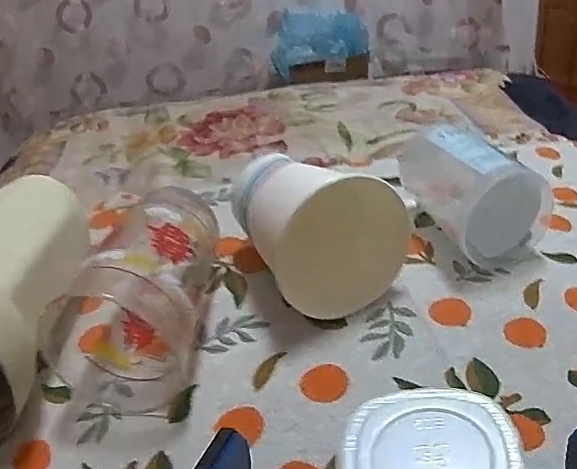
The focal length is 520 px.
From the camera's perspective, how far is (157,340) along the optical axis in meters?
0.25

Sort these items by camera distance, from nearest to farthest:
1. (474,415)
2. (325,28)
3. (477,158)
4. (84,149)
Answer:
(474,415), (477,158), (84,149), (325,28)

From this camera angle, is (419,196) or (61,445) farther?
(419,196)

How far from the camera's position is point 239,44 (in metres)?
2.02

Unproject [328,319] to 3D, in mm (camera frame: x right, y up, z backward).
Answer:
(19, -41, -249)

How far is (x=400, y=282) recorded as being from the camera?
0.27m

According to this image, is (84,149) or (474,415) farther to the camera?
(84,149)

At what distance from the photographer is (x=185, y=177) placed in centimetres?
105.0

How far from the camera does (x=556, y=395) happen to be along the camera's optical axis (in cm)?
18.8

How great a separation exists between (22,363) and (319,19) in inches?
78.59

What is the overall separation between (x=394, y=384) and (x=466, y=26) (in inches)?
83.63

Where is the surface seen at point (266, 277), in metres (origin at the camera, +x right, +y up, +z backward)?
(-0.012, -0.023, -0.284)

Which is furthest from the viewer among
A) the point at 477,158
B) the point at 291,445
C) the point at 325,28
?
the point at 325,28

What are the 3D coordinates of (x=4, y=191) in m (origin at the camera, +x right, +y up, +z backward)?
(-0.164, 0.029, -0.265)

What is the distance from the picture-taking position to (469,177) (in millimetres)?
250

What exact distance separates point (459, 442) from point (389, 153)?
946mm

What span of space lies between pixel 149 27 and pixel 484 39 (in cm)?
138.5

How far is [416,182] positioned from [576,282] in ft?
0.35

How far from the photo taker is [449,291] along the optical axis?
0.834ft

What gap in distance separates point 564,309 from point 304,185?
0.14 meters

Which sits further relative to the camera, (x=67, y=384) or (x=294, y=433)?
(x=67, y=384)

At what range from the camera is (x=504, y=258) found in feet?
0.88

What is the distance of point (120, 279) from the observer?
0.20 m
